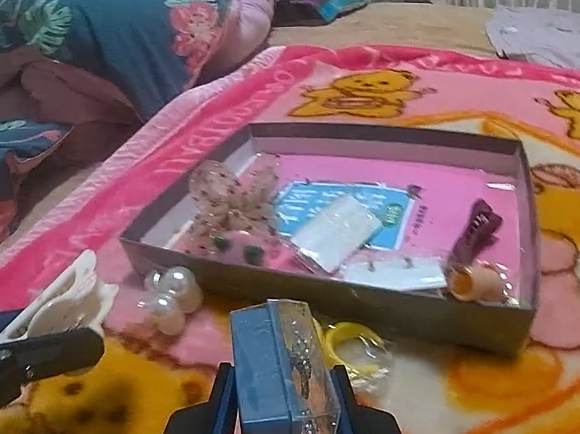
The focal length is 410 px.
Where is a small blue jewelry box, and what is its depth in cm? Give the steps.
Location: (287, 399)
Opposite edges: (237, 390), (330, 381)
Size in pixels = √((330 − 237)² + (390 − 381)²) = 93 px
Real size ≈ 2.4 cm
Depth = focal length × real size / size in pixels = 410 × 2.4 / 93 = 10.6 cm
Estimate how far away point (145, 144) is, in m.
0.546
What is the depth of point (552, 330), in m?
0.217
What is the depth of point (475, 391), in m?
0.201
